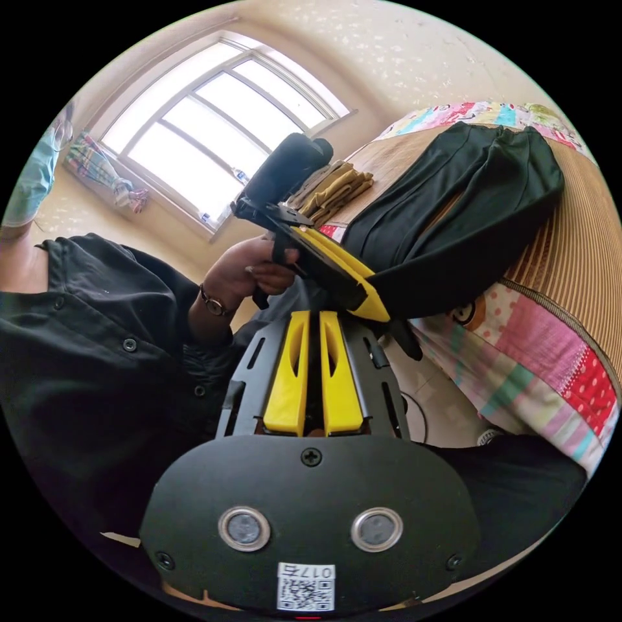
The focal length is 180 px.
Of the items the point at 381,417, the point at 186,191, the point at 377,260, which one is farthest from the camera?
the point at 186,191

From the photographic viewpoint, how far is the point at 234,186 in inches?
55.77

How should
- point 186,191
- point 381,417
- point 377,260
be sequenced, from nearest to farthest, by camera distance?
point 381,417
point 377,260
point 186,191

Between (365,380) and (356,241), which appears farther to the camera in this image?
(356,241)

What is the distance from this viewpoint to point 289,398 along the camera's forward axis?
0.067 metres

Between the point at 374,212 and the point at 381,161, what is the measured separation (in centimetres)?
50.9

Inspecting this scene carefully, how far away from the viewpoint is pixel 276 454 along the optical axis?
4.4cm

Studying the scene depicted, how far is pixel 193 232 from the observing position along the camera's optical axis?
143.5 centimetres

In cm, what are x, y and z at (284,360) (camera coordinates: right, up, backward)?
(-1.3, -2.1, -8.3)

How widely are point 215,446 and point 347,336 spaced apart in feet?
0.258

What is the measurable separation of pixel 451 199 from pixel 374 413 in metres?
0.445

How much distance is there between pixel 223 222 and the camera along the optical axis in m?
1.508

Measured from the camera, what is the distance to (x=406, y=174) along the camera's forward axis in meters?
0.404

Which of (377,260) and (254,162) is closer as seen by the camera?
(377,260)

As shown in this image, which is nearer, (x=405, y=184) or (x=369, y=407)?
(x=369, y=407)

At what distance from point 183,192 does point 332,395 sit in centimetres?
214.3

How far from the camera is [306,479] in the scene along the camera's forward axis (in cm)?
3.8

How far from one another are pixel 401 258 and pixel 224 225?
1.777 metres

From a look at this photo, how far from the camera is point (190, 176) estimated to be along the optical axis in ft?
3.966

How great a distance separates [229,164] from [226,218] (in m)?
0.566

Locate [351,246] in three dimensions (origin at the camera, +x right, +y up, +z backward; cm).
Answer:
(10.1, 17.5, -42.7)

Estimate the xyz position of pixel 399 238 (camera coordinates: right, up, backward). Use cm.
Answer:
(17.6, 15.5, -31.7)

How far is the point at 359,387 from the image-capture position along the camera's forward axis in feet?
0.231
